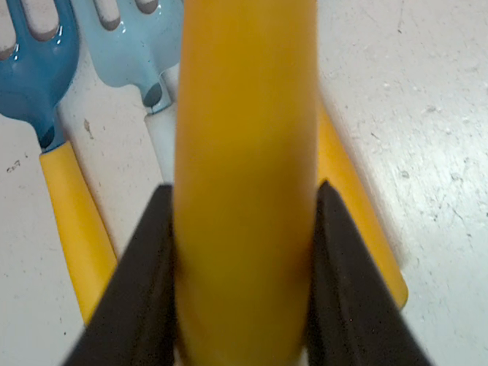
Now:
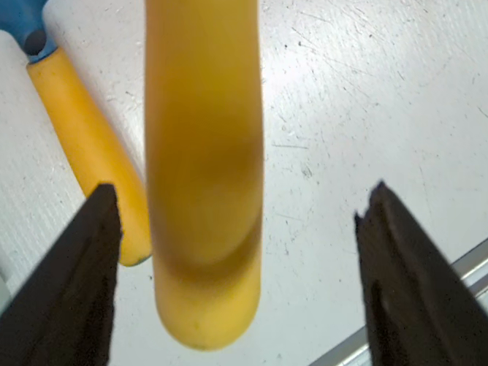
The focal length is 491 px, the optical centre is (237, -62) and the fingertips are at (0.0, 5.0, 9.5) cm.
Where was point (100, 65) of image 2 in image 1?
[346, 100]
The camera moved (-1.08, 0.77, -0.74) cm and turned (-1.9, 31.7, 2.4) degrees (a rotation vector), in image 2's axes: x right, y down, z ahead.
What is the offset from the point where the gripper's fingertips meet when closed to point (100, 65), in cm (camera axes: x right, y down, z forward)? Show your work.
Same point in image 1: (346, 100)
Lens distortion: small
Without the rotation = (346, 100) rotated by (1.9, -31.7, -2.4) degrees = (73, 87)
Shift in x = 73 - 100 = -27 px
Pixels from centre = 73 - 237 = -164 px
Depth = (focal length × move right - pixels from centre × move ahead) / shift = (491 × (-1.08) - (-164) × (-0.74)) / (-27) = (-530.28 - 121.36) / (-27) = -651.64 / (-27) = 24.1 cm
Right of the camera ≈ -6.7 cm
Down from the camera ≈ 5.9 cm
Offset = (right, down, depth) - fingertips = (-6.7, 5.9, 24.1) - (0.0, 5.0, 9.5) = (-6.7, 0.9, 14.6) cm
Between the fingers? no
